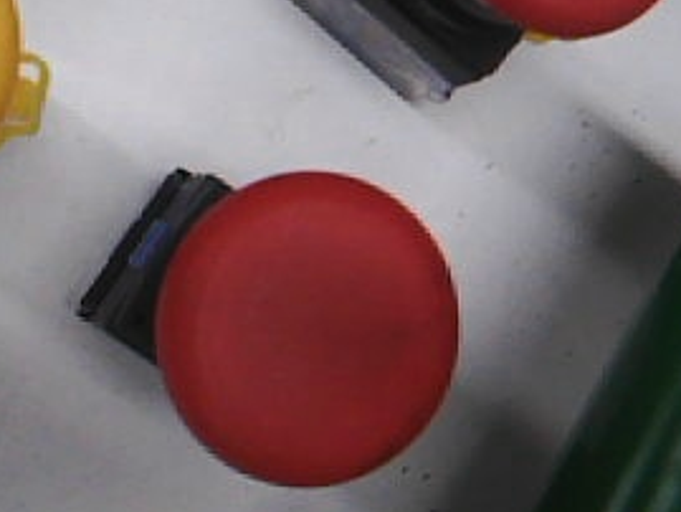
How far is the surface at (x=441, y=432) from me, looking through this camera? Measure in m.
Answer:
0.238 m
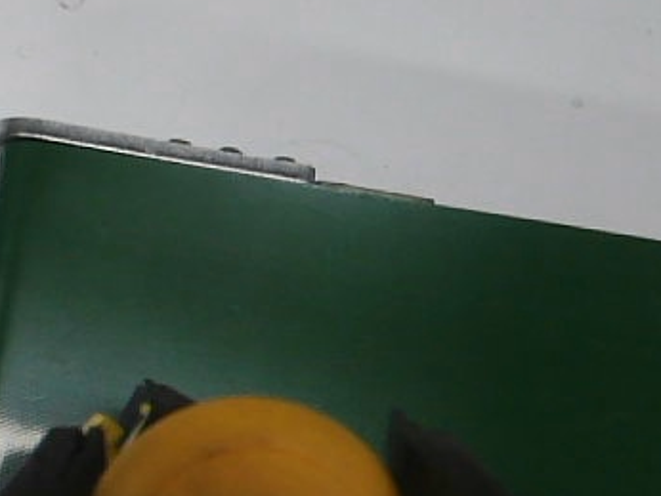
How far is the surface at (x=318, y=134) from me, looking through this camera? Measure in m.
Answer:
0.321 m
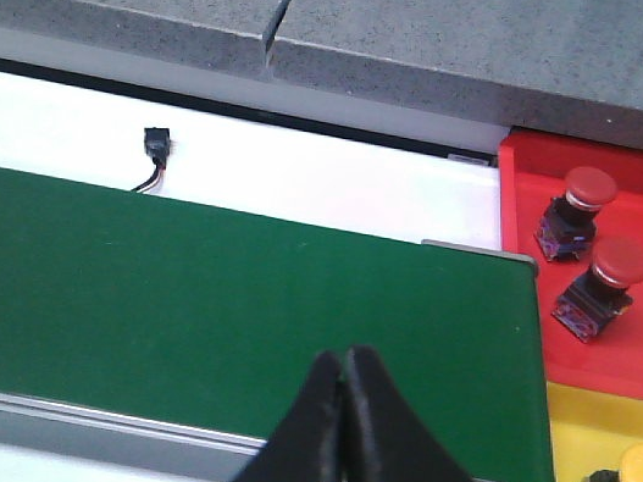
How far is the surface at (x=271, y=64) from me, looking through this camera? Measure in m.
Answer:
0.512 m
